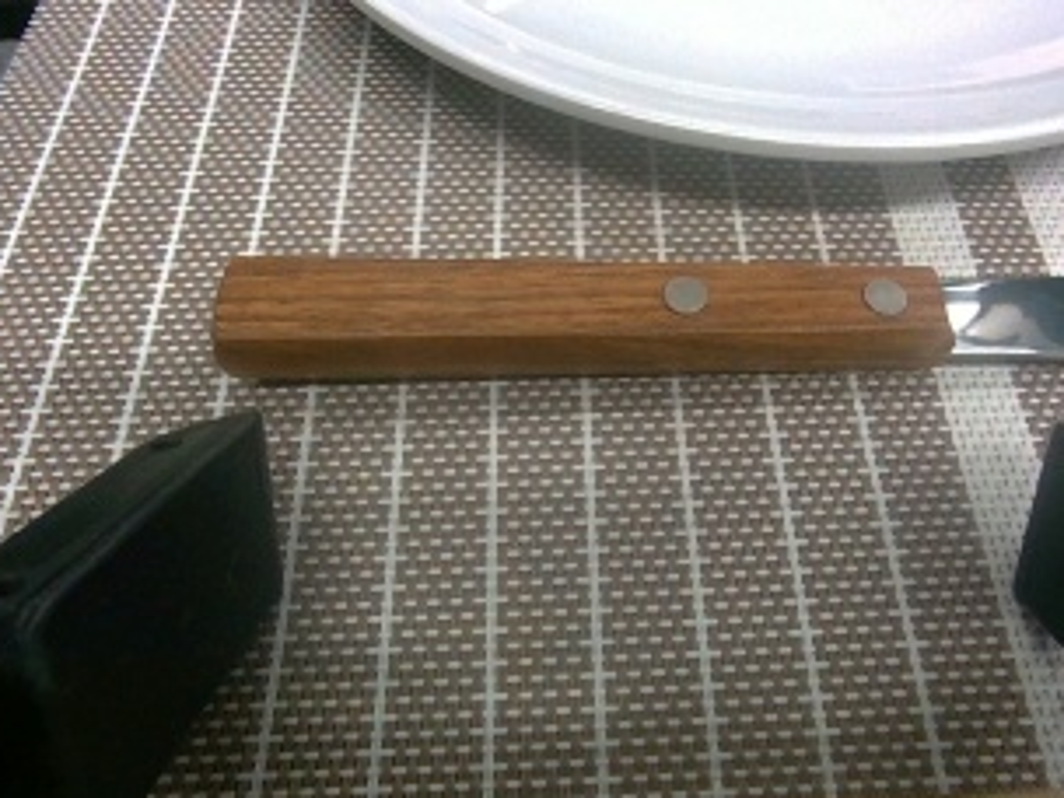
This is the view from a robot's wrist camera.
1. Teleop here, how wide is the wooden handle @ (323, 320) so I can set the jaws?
About 1.4 centimetres across.
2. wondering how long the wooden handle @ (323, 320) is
About 9.6 centimetres, I think.
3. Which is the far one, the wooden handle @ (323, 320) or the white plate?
the white plate
